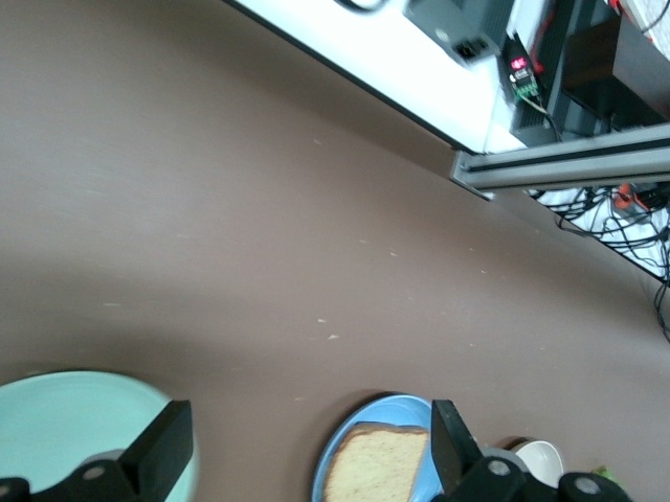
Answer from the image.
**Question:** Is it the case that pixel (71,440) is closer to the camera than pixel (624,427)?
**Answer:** yes

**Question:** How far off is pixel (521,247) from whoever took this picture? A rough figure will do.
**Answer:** 610 millimeters

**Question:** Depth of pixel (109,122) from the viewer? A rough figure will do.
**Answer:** 324 millimeters

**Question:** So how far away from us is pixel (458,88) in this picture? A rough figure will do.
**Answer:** 498 millimeters

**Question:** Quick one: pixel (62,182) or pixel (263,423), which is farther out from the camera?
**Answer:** pixel (263,423)

